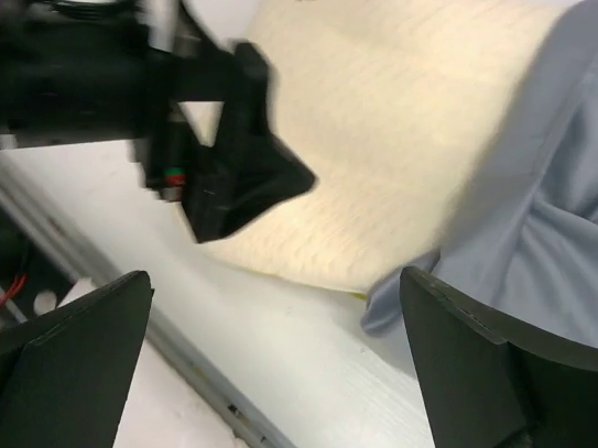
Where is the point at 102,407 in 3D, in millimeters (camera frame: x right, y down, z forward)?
(-50, 47, 109)

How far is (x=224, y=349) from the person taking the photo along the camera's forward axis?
1.501ft

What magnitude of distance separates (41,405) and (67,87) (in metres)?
0.132

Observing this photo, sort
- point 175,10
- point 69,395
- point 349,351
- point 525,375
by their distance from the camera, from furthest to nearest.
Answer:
point 349,351 → point 175,10 → point 69,395 → point 525,375

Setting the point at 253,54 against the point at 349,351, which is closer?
the point at 253,54

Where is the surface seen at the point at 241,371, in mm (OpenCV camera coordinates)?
(-60, 153, 449)

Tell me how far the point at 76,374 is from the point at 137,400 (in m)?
0.415

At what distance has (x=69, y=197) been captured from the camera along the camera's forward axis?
21.31 inches

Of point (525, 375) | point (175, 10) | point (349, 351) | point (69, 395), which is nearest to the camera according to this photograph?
point (525, 375)

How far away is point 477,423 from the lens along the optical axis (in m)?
0.089

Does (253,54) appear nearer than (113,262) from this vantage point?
Yes

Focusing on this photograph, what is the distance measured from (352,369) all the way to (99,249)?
1.068 feet

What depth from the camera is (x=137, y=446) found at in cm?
44.8

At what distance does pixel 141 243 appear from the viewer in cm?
50.5

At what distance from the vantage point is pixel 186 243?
1.625ft

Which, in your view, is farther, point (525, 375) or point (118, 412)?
point (118, 412)

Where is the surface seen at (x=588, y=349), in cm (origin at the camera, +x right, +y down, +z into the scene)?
(5.0, 2.2, 7.6)

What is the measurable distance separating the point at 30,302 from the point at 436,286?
543 mm

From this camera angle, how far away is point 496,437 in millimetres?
81

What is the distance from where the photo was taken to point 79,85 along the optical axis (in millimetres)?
171

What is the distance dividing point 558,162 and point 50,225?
1.874ft

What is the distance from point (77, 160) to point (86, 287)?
16.9cm

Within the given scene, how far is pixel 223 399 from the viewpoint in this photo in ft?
1.460
